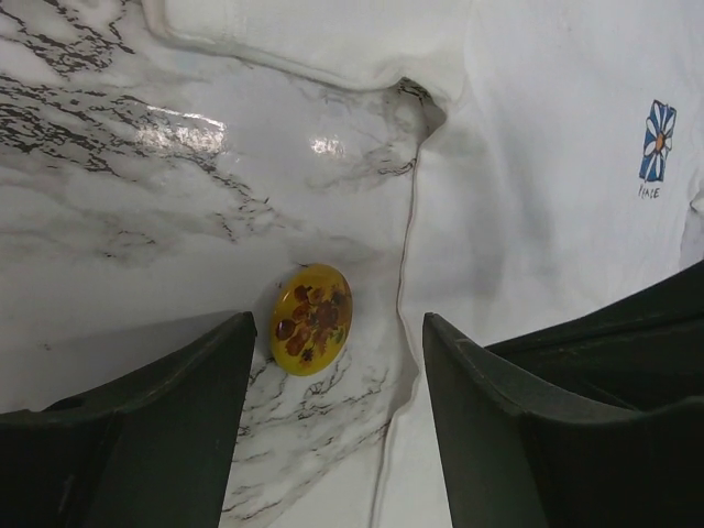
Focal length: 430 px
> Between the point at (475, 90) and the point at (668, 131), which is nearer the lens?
The point at (475, 90).
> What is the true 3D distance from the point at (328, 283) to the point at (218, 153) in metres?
0.062 m.
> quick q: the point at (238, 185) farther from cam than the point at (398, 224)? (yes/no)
No.
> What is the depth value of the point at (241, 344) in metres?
0.134 m.
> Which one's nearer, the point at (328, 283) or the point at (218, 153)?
The point at (218, 153).
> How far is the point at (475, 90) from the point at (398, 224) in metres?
0.080 m.
